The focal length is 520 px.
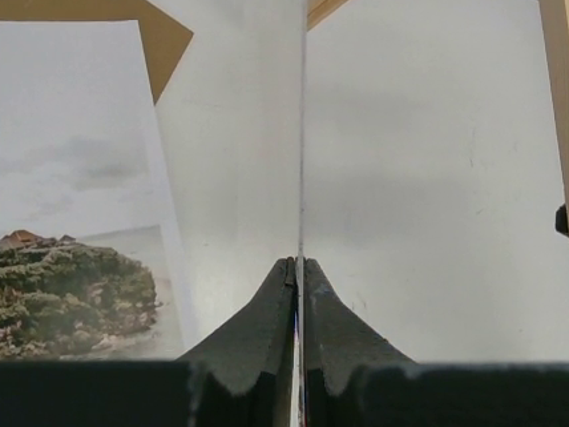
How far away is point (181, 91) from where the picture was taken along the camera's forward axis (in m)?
0.512

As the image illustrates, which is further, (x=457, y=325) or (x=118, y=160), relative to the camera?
(x=457, y=325)

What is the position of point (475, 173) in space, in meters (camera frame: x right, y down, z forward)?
(0.260, -0.054, 0.700)

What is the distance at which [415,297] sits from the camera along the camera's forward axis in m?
0.624

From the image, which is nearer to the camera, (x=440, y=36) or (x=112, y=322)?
(x=112, y=322)

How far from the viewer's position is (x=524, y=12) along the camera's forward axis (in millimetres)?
800

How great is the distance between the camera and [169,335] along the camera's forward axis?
47.6 cm

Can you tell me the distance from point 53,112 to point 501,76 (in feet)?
2.000

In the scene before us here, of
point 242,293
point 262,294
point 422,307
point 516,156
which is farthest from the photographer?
point 516,156

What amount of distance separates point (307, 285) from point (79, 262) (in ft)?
1.227

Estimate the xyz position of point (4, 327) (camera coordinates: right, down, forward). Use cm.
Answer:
(-21.9, 9.0, 41.5)

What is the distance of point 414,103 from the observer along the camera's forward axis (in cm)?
66.0

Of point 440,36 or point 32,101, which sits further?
point 440,36

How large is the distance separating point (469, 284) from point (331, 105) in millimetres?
294

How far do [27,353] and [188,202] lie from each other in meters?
0.185

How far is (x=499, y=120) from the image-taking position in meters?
0.739

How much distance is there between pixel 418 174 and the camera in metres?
0.649

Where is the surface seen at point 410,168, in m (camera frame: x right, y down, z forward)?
(0.156, -0.056, 0.643)

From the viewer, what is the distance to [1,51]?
43.6cm

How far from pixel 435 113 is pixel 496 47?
180mm

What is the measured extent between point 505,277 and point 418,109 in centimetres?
26.1

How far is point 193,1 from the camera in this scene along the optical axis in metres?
0.528

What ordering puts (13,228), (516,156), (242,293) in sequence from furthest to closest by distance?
1. (516,156)
2. (242,293)
3. (13,228)
